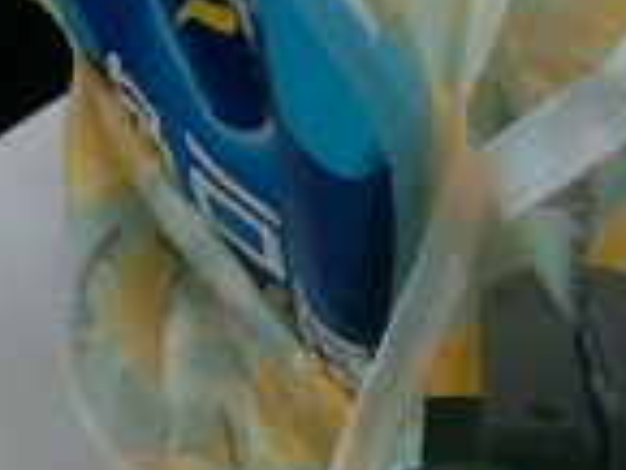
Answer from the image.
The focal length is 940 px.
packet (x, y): (x=196, y=97)
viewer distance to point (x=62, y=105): 507 millimetres
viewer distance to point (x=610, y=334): 88 millimetres
